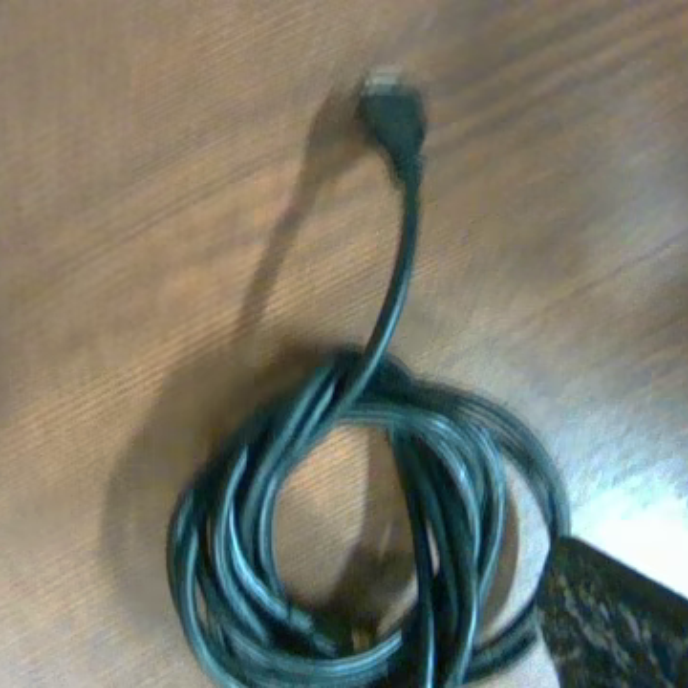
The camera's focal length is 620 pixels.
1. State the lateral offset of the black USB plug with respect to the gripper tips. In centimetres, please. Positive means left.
-5.0
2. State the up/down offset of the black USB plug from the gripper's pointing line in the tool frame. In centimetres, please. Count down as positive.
-5.2
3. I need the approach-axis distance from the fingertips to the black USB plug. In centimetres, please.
17.1
